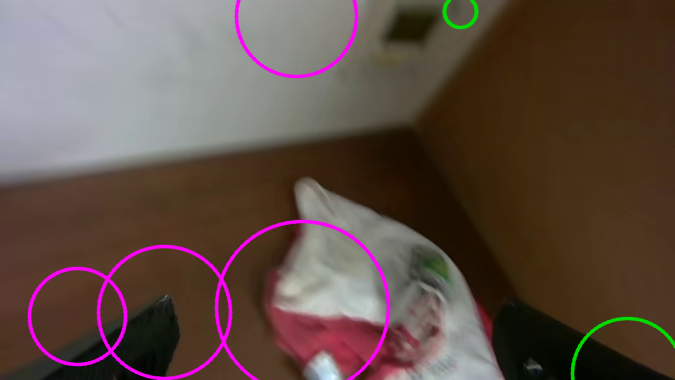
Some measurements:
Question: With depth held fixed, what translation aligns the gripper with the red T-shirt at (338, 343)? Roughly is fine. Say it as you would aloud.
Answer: right: three millimetres, then down: two hundred forty-three millimetres

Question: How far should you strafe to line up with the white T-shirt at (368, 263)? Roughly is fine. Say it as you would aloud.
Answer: right: forty millimetres

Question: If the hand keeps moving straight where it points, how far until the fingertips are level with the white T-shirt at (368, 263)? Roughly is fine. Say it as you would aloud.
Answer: two hundred seventy-seven millimetres

